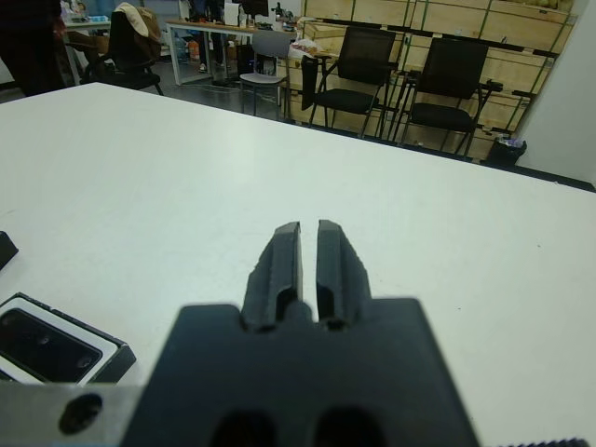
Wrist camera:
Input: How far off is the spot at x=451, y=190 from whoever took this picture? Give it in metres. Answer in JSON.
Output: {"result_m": 0.428}
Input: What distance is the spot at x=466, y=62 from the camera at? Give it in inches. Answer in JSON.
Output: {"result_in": 79.3}
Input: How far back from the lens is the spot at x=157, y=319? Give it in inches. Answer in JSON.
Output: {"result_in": 8.7}
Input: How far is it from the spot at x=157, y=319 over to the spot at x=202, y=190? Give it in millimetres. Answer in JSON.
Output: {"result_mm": 202}
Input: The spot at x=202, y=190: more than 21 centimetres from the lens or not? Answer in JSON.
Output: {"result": true}
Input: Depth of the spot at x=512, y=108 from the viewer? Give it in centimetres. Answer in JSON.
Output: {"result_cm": 214.6}
